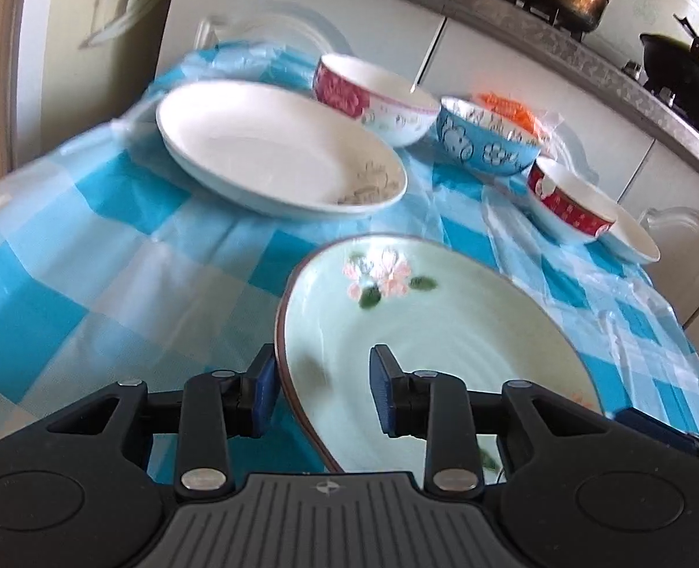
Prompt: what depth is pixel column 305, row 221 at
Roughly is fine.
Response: 26 cm

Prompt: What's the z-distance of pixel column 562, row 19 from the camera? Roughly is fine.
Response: 61 cm

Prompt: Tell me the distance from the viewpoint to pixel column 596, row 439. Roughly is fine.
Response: 7 cm

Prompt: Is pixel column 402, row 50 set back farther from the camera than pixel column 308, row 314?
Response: yes

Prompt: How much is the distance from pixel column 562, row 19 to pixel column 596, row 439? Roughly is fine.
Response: 82 cm

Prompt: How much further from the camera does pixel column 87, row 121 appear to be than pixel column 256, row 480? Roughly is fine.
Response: 50 cm

